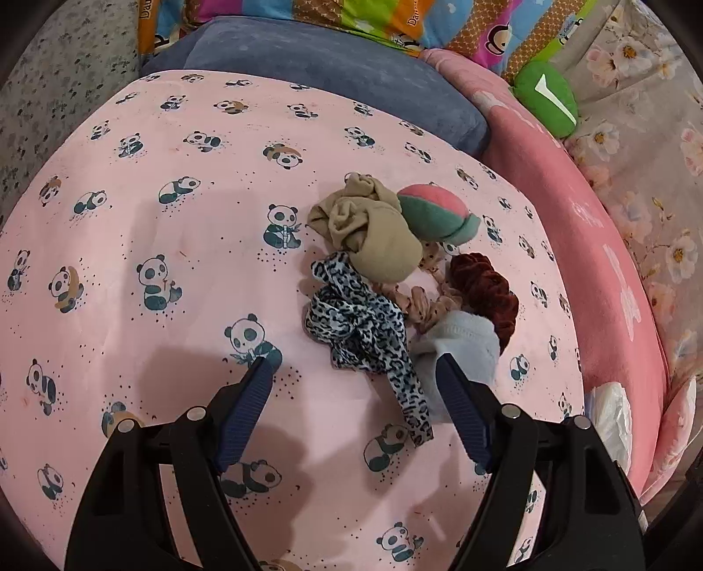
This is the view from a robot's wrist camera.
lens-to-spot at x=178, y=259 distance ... 139 millimeters
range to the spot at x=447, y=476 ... 140 millimeters
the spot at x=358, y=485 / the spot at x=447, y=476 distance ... 65 millimeters
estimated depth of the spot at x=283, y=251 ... 166 millimeters
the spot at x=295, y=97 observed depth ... 258 millimeters
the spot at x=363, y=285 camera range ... 138 millimeters
